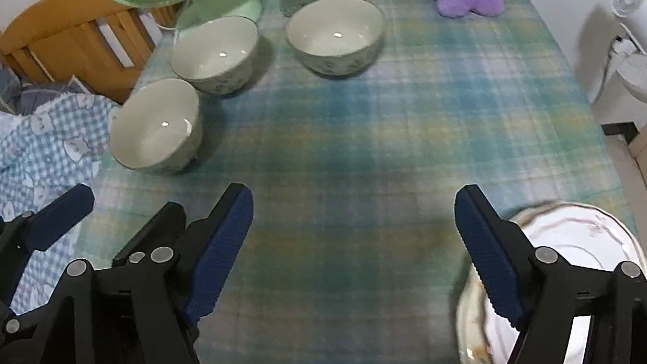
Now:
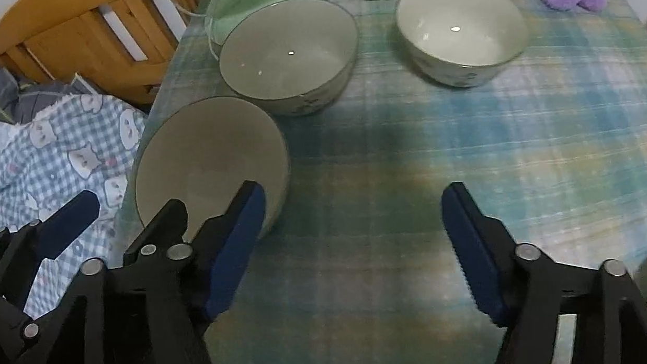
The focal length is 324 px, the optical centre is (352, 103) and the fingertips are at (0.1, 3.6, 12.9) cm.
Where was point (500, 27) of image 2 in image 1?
[372, 31]
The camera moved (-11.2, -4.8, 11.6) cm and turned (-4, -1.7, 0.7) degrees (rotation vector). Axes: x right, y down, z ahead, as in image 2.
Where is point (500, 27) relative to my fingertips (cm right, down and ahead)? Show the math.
Match in image 1: (372, 31)
Lens distortion: too large to triangulate
Estimated depth ≈ 28.9 cm
Right of the camera ≈ 14.6 cm
Down from the camera ≈ -7.5 cm
Offset = (right, down, depth) - fingertips = (14.6, -7.5, 28.9) - (0.1, 3.6, 12.9) = (14.5, -11.1, 16.0) cm
Would closing now pinch that exact spot? no
